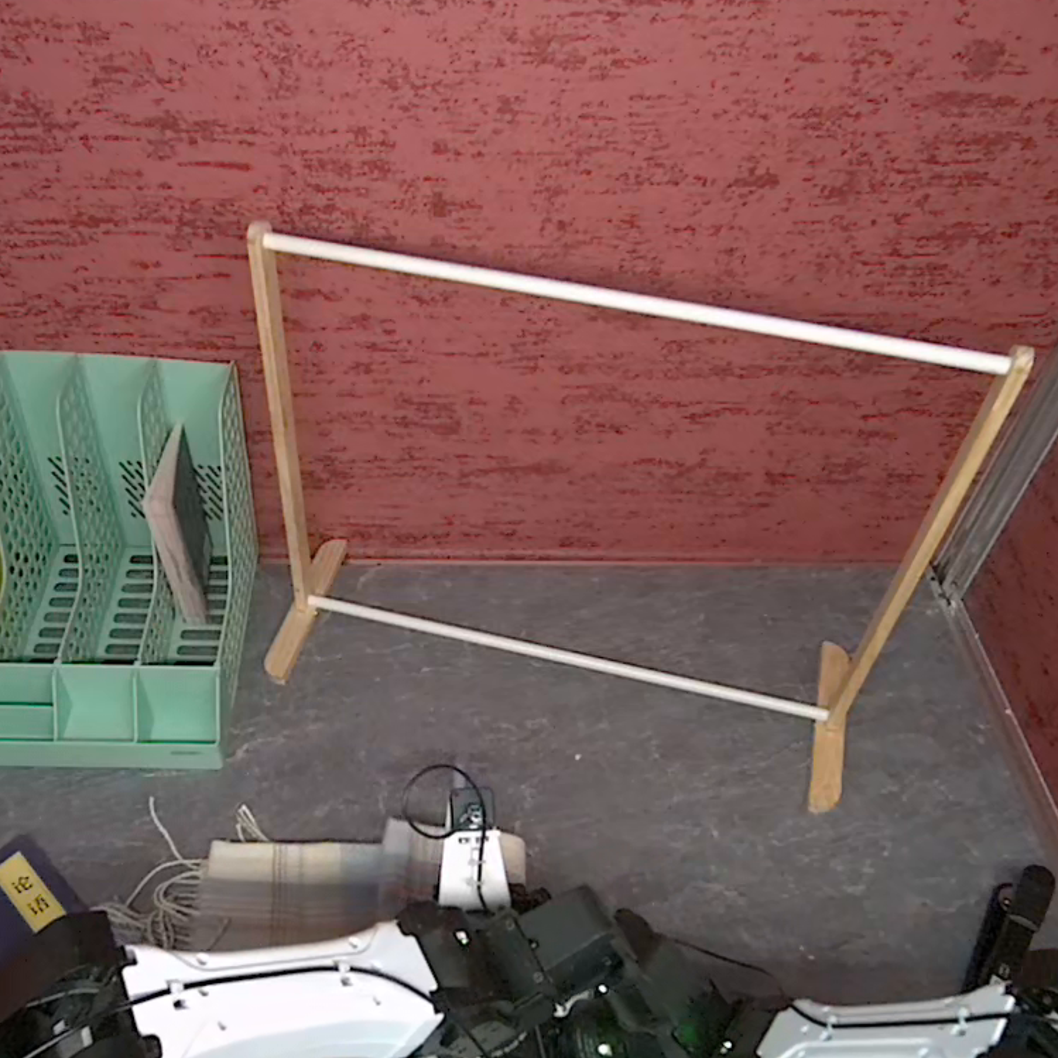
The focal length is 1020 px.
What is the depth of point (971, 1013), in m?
0.522
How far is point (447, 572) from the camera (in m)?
1.235
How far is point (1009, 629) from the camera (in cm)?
117.4
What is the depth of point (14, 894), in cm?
94.7
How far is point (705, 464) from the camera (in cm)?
116.2
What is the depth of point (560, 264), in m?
0.969
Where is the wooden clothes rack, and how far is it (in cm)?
(315, 564), 122.5 cm
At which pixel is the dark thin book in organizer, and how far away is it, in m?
(174, 509), 1.031 m
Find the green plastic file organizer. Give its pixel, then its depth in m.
(74, 671), 1.046 m
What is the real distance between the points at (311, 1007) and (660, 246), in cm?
76.7
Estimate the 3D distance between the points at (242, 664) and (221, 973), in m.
0.669
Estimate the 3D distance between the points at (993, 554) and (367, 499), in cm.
74.1
